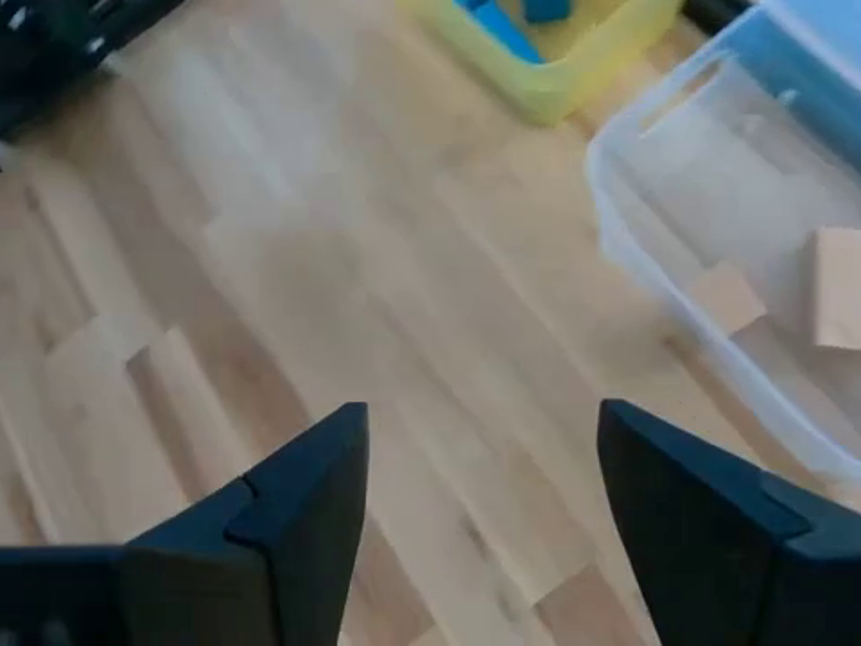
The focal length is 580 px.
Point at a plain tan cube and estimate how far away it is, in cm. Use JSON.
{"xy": [847, 248], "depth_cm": 28.4}
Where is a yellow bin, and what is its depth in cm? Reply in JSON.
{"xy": [585, 43], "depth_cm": 31.2}
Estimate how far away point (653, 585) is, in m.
0.085
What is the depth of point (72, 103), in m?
0.426
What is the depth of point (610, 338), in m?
0.313
